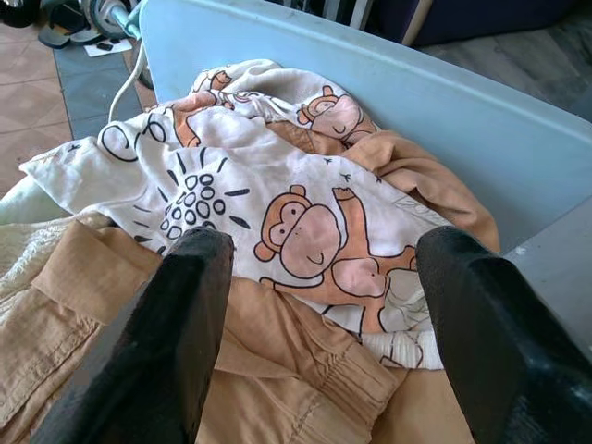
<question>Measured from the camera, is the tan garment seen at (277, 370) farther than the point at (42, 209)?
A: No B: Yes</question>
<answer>A</answer>
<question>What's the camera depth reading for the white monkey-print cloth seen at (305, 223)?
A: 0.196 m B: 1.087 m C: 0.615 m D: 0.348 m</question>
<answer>A</answer>
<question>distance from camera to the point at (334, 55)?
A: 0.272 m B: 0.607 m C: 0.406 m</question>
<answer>A</answer>
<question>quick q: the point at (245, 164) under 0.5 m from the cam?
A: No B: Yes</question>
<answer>B</answer>
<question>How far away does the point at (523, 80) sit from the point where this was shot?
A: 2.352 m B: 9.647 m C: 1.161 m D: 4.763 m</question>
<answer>C</answer>
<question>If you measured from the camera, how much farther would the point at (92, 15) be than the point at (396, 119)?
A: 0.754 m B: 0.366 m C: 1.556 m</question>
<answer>A</answer>
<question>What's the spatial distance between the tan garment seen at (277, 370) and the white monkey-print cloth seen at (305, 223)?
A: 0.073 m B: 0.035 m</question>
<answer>A</answer>
